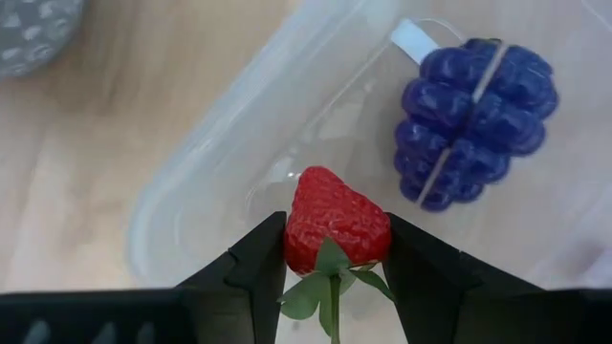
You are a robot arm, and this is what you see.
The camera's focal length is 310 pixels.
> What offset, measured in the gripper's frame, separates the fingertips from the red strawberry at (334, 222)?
Left by 0.3 centimeters, up by 1.3 centimeters and back by 2.0 centimeters.
